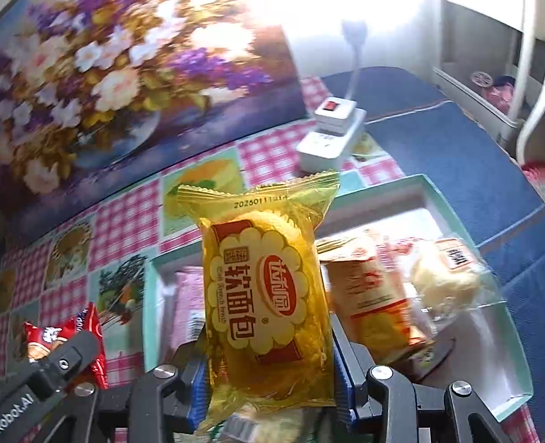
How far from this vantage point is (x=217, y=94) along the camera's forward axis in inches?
13.83

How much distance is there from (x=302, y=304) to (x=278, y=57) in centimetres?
35.2

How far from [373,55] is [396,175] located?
32.3cm

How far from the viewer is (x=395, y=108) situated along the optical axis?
1.206 feet

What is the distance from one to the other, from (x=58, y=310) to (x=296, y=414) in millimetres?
348

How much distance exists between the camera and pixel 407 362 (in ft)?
0.514

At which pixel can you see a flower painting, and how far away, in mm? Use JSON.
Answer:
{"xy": [106, 64], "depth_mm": 287}

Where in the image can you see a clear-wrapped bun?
(444, 276)

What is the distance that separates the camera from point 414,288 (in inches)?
6.41

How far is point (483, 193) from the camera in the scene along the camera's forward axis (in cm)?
25.1

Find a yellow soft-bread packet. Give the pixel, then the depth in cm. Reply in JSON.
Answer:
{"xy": [269, 290], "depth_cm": 9.1}

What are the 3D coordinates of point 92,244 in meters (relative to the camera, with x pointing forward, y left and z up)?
(0.344, 0.265, -0.028)

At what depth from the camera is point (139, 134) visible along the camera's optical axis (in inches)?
14.08

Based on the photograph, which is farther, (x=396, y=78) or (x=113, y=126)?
(x=396, y=78)

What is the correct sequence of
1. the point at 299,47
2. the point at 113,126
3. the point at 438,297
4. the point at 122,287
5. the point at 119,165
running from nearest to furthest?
the point at 438,297, the point at 122,287, the point at 113,126, the point at 119,165, the point at 299,47

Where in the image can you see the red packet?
(67, 331)

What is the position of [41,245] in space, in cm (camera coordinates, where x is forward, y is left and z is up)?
(38.8, 43.8, -3.4)

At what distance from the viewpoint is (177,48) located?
0.988 ft

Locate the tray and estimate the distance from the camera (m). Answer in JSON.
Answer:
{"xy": [482, 353], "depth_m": 0.160}

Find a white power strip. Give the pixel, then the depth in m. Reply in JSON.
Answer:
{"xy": [332, 132], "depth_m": 0.307}

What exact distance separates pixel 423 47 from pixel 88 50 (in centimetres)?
59.7

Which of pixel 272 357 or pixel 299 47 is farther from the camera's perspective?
pixel 299 47

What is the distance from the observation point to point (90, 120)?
32.5 centimetres
